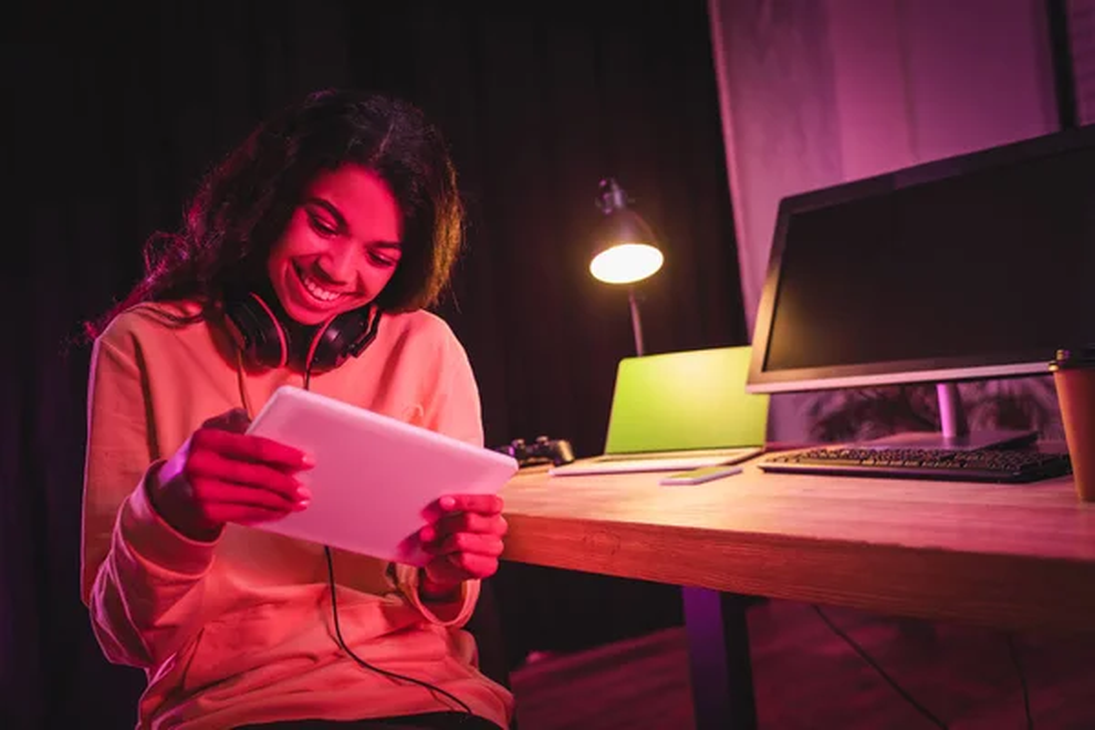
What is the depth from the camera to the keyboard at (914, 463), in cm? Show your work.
Opposite edges: (760, 463), (1070, 467)
Actual size across the line of sight ~ 36.6 cm
Size in the image = sqrt((1070 - 760)**2 + (467 - 463)**2) = 310 px
Focal length ~ 750 px
Distance from the camera = focal length * actual size / size in the image = 750 * 36.6 / 310 = 88.5 cm
